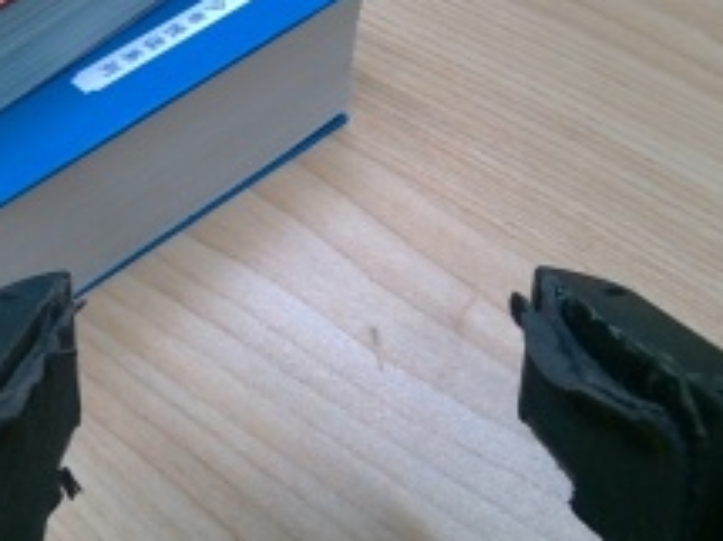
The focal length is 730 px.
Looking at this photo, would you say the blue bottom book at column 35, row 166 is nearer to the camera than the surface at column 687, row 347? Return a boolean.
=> false
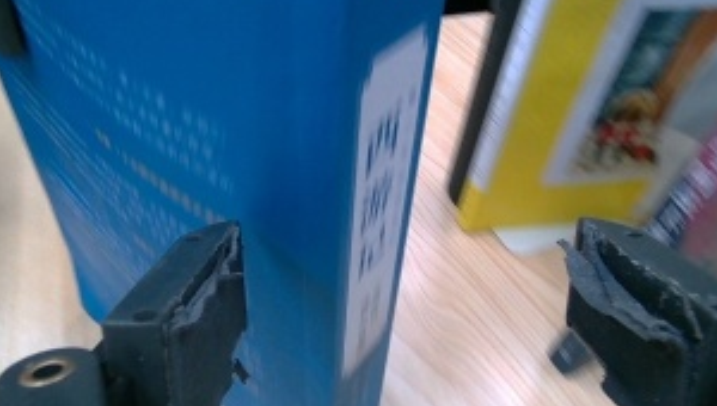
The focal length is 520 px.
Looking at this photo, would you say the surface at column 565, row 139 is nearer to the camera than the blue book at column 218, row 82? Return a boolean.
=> false
